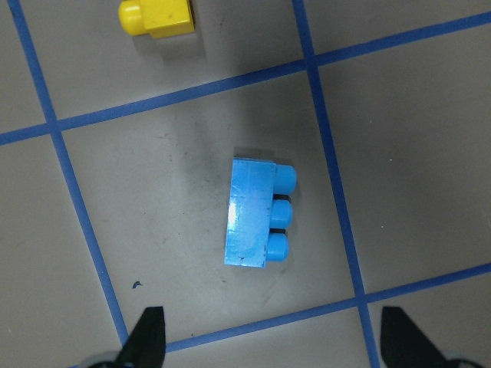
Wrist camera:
Q: Is the yellow block seen at 161,18 found on the right side of the jaws from the camera's view? (Y/N)
A: N
Q: Determine the axial distance between the fingertips and the yellow block seen at 161,18. Report lengths in centimeters.
A: Approx. 14.1 cm
Q: What is the distance that the fingertips are from the blue block seen at 258,179, in centimeters?
A: Approx. 15.8 cm
